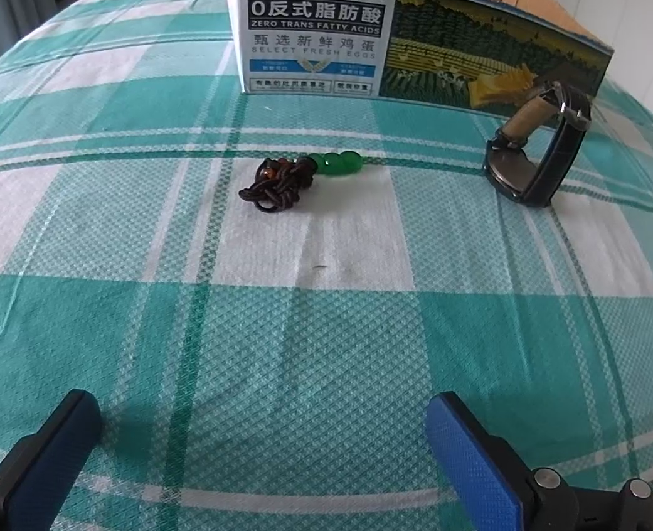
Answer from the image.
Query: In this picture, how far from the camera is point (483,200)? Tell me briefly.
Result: It's about 18.4 cm away.
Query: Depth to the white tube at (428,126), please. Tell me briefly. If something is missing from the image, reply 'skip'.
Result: skip
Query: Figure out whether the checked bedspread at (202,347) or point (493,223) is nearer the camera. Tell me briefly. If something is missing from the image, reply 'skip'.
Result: The checked bedspread at (202,347) is in front.
